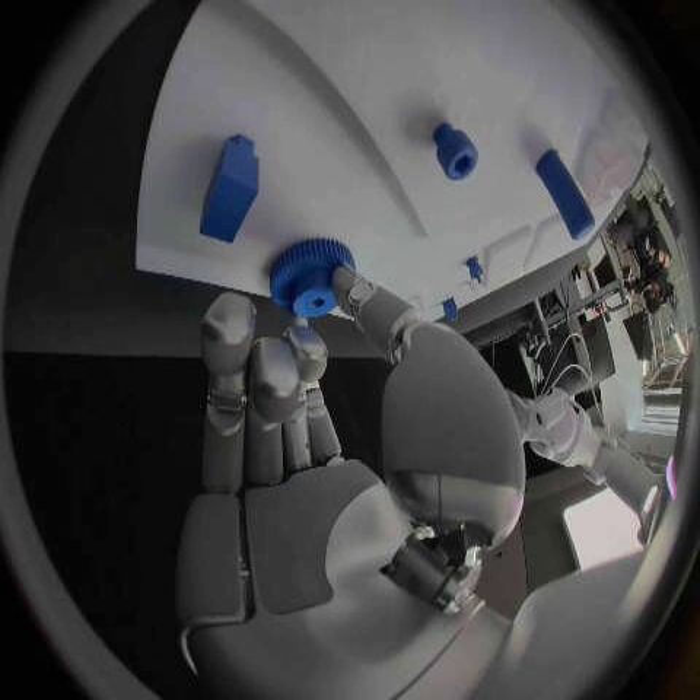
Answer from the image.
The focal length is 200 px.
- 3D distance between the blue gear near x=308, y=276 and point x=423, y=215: 71 mm
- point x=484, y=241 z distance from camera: 142 mm
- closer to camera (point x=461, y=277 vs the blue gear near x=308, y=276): the blue gear near x=308, y=276
